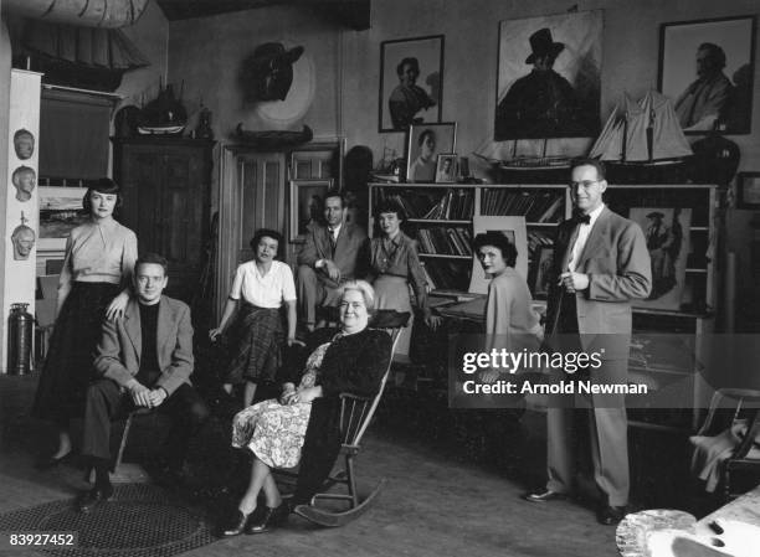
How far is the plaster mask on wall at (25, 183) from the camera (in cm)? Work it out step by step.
Edges: (23, 165), (23, 201)
Real span ≈ 31.8 cm
Span in pixels = 201 - 165 = 36 px
Focal length ≈ 820 px
Distance from the camera = focal length · real span / span in pixels = 820 · 31.8 / 36 = 724.3 cm
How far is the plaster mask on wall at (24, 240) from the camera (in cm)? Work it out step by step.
Edges: (22, 224), (22, 260)
Real span ≈ 32.0 cm
Span in pixels = 260 - 224 = 36 px
Distance from the camera = focal length · real span / span in pixels = 820 · 32.0 / 36 = 728.9 cm
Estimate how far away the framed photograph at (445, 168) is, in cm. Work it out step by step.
Edges: (446, 153), (446, 182)
Real span ≈ 26.5 cm
Span in pixels = 182 - 153 = 29 px
Distance from the camera = focal length · real span / span in pixels = 820 · 26.5 / 29 = 749.3 cm
